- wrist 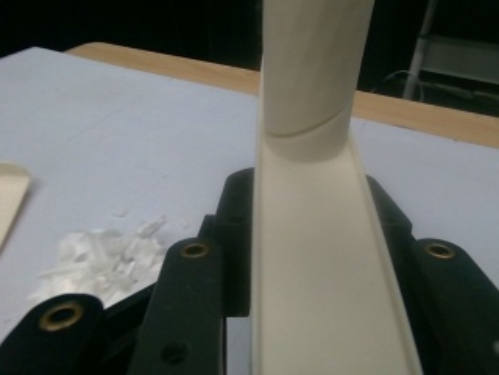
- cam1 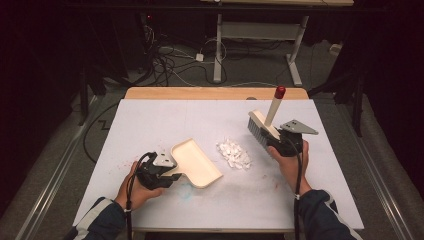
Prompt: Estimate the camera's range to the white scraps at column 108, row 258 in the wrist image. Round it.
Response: 20 cm.

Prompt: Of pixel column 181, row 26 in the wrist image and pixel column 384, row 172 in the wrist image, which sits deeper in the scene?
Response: Pixel column 181, row 26 in the wrist image.

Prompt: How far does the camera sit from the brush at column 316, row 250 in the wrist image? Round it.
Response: 7 cm.

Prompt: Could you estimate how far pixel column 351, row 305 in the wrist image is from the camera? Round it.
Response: 6 cm.

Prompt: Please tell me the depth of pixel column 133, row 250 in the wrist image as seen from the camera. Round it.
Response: 22 cm.

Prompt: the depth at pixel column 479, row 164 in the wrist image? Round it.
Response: 26 cm.

